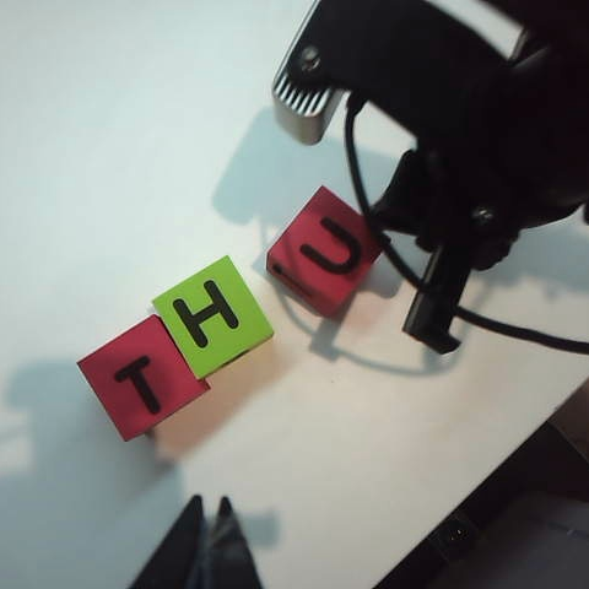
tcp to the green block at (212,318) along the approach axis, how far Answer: 201 millimeters
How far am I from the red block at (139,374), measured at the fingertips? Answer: 219 millimeters
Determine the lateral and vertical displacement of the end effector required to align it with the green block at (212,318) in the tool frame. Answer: left 21 millimeters and down 82 millimeters
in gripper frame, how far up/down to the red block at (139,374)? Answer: down 107 millimeters
